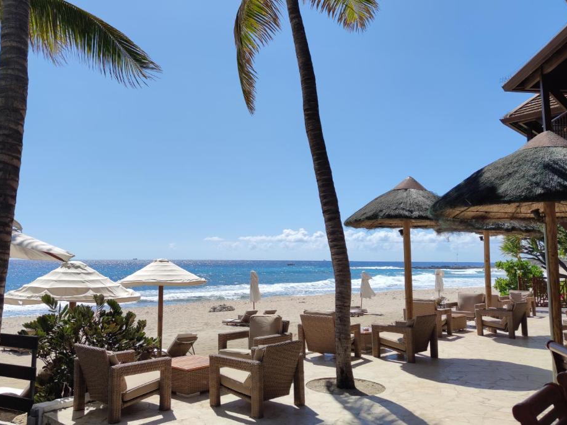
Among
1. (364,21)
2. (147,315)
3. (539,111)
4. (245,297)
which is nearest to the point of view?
(364,21)

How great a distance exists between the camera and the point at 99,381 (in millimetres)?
4321

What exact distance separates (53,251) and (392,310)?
53.0 ft

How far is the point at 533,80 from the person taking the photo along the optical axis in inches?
368

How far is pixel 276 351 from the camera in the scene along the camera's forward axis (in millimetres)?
4570

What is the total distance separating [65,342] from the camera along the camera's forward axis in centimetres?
515

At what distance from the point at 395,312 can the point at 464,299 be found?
630 centimetres

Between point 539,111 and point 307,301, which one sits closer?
point 539,111

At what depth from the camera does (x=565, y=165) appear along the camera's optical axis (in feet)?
15.2

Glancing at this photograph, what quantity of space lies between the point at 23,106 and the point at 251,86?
4.18 m

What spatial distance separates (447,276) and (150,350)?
66238mm

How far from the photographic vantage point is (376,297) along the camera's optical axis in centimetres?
3027

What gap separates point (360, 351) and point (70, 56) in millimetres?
6662

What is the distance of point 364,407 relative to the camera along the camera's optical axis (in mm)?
4626

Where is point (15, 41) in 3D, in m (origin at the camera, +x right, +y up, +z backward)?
(-2.46, 1.56, -3.86)

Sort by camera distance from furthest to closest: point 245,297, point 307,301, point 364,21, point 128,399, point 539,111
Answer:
point 245,297 → point 307,301 → point 539,111 → point 364,21 → point 128,399

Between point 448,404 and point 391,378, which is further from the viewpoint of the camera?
point 391,378

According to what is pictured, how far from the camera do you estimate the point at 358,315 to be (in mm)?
15545

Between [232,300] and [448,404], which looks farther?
[232,300]

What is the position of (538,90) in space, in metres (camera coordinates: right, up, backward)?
(5.86, 2.82, -9.92)

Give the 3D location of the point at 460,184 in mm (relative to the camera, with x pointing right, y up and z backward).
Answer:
(2223, 346, -5390)

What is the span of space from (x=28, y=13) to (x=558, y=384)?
16.9ft

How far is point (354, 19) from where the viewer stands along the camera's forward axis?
769 centimetres
